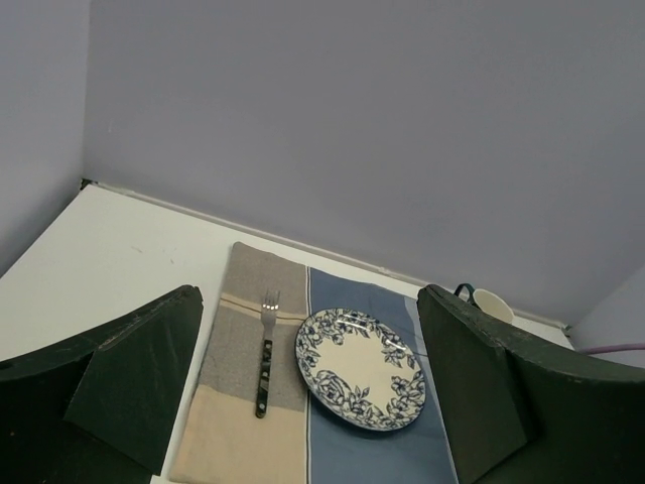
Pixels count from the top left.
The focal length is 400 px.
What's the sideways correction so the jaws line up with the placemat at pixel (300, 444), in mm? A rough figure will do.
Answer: left: 23 millimeters
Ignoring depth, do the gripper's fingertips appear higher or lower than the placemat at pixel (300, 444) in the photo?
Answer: higher
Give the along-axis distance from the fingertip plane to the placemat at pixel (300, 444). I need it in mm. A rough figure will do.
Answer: 32 millimeters
